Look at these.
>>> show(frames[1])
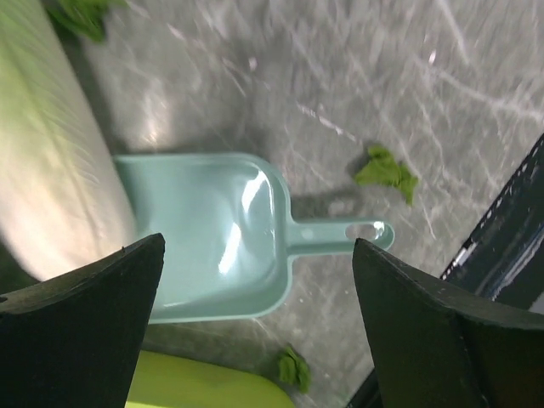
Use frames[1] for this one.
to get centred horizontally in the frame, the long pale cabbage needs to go right.
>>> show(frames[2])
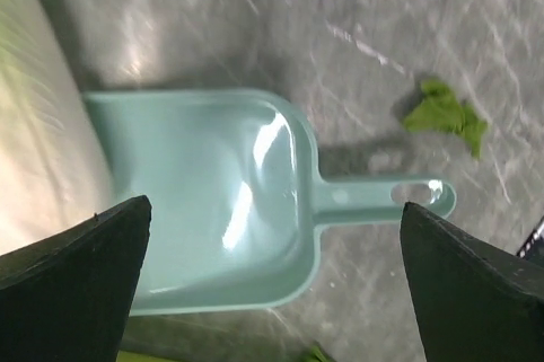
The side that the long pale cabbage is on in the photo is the left.
